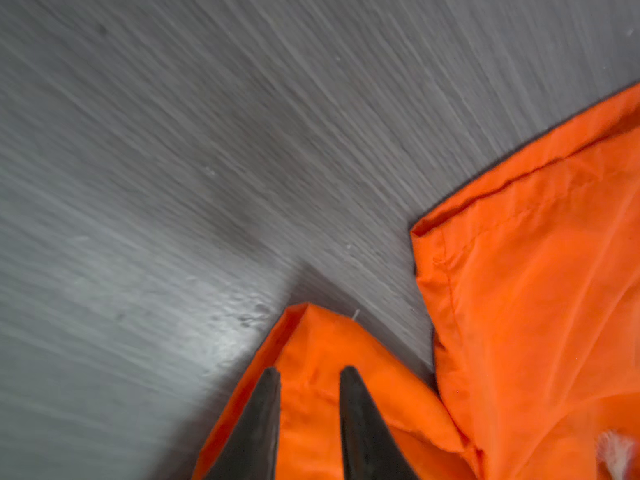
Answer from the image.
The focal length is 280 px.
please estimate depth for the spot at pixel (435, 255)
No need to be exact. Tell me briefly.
15 cm.
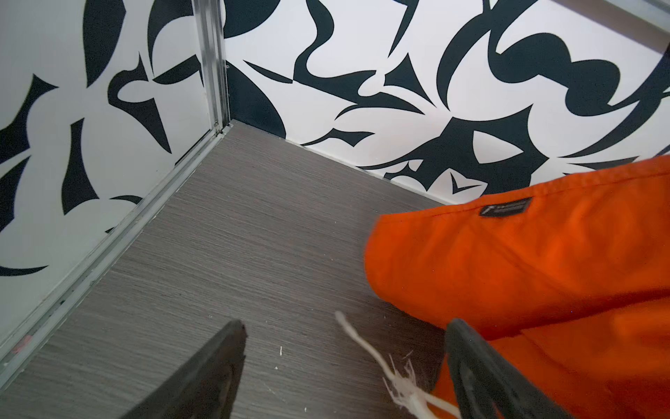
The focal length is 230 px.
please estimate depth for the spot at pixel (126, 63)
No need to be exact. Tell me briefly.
32 cm.
